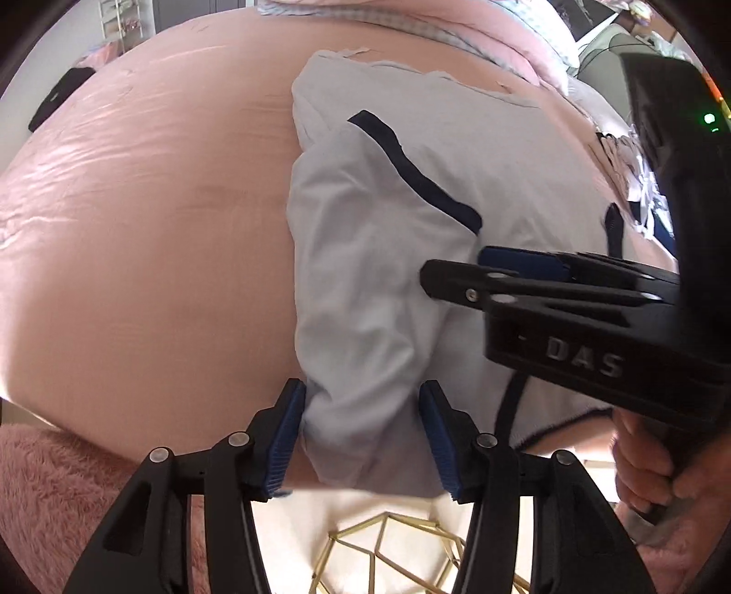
**Let me know whether the spot at (410, 258) is farther from the camera than 2.2 in. (yes/no)**
yes

**Let me know whether the spot at (430, 278) is farther from the camera than 2.8 in. (yes/no)**
yes

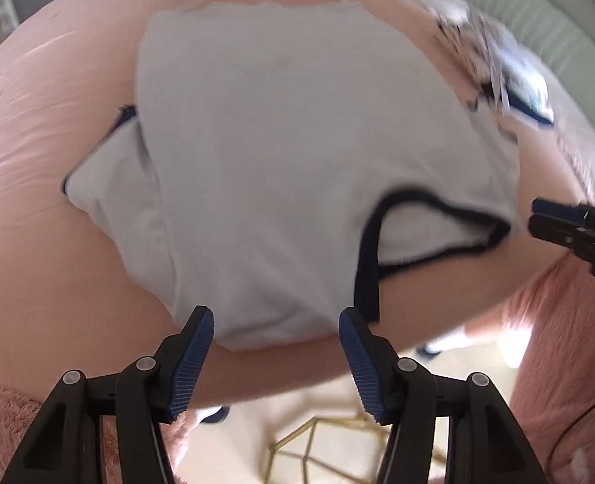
**Let me know whether the spot at (231, 333) is farther from the camera than 2.5 in. (yes/no)**
yes

**Let me know whether the spot at (151, 258) is farther from the camera than 9 in. (yes/no)**
no

